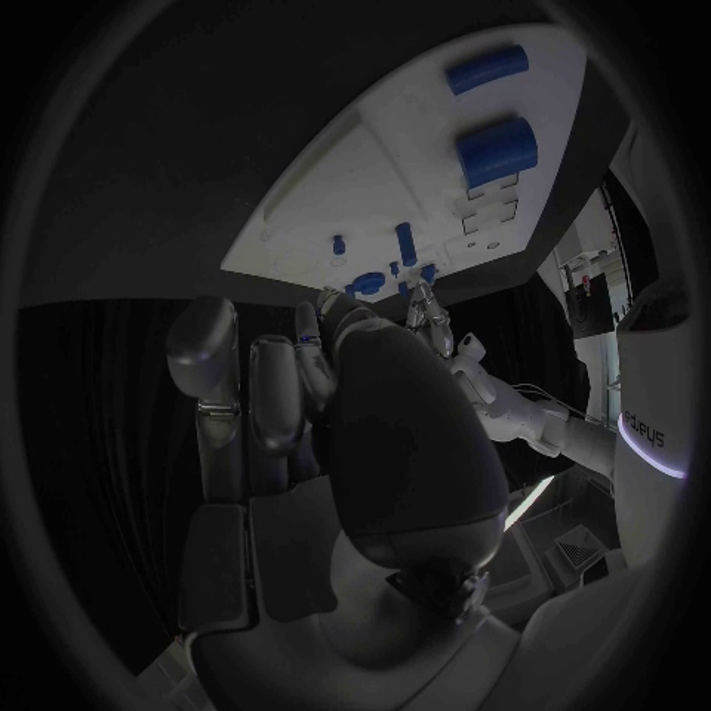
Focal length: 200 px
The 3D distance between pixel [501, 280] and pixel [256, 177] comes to 66 centimetres.
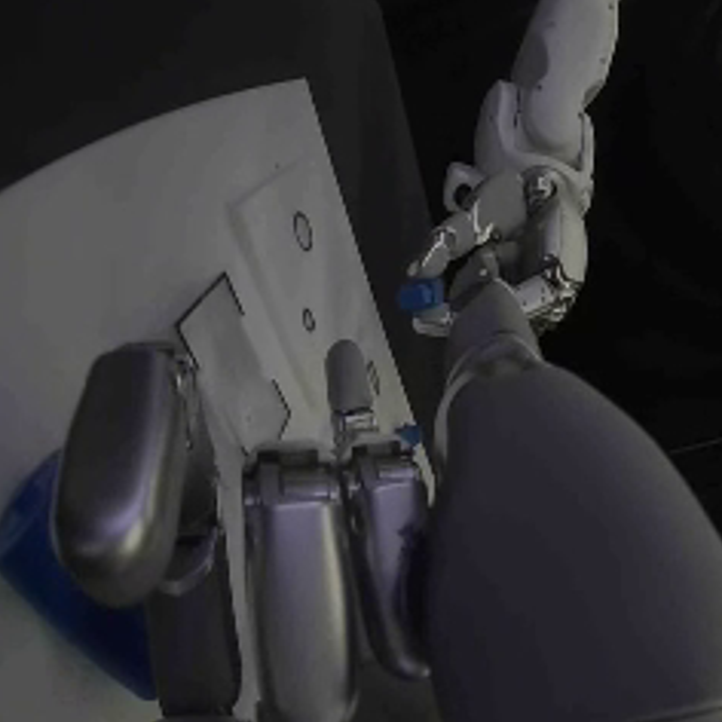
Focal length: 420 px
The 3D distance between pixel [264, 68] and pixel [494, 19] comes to 96 centimetres.
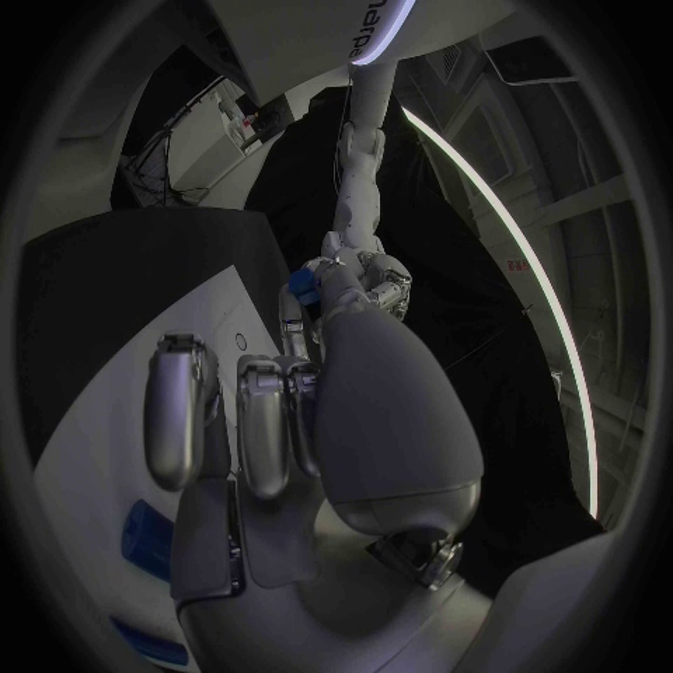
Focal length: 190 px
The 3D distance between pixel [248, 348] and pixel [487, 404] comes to 107 centimetres.
